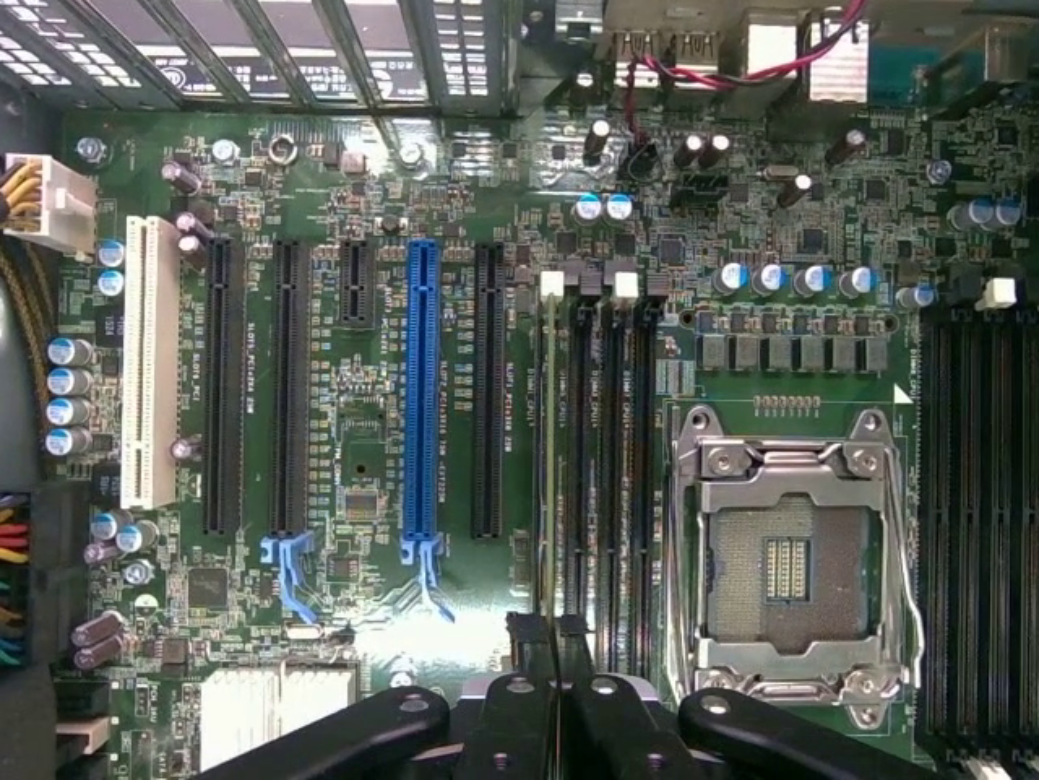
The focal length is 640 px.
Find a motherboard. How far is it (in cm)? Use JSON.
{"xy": [546, 364], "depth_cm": 20.4}
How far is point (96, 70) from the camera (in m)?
0.180
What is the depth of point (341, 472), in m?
0.203
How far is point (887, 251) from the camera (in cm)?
20.8
